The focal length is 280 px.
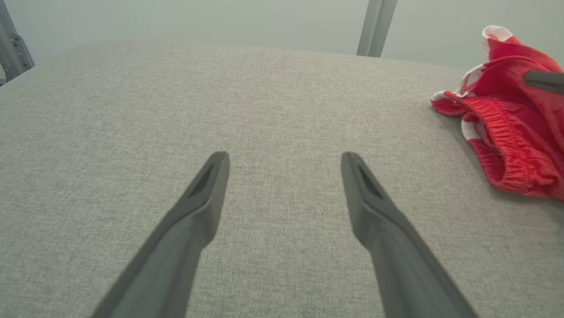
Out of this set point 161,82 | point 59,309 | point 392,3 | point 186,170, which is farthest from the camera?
point 392,3

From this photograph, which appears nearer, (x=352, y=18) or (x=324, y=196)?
(x=324, y=196)

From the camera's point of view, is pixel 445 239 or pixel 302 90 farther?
pixel 302 90

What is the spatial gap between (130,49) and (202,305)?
1.272ft

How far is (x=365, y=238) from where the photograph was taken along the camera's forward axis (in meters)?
0.085

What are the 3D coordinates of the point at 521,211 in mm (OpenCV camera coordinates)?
(183, 40, 214)

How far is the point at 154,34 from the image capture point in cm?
73.2

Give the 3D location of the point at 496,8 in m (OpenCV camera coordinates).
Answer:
(0.522, -0.363, 0.655)

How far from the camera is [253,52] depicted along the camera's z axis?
1.342 ft

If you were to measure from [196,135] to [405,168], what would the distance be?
7.21 inches

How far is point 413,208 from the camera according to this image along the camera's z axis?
0.210 metres

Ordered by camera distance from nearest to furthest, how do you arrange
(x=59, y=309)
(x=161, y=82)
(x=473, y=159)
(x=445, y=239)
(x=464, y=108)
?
(x=59, y=309) < (x=445, y=239) < (x=473, y=159) < (x=464, y=108) < (x=161, y=82)

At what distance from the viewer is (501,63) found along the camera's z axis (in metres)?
0.226

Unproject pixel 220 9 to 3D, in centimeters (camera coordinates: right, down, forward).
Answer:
(-15.5, -37.6, 68.2)

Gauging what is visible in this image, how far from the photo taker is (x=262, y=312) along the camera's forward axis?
16.0 cm

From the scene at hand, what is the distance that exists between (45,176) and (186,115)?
0.404ft

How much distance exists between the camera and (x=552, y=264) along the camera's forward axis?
18.7 cm

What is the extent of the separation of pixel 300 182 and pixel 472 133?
6.70 inches

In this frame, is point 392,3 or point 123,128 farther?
point 392,3

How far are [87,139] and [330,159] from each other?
214 mm

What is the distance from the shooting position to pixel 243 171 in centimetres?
22.4

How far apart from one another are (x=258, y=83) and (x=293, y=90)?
0.141 ft

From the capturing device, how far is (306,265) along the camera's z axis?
0.178 m
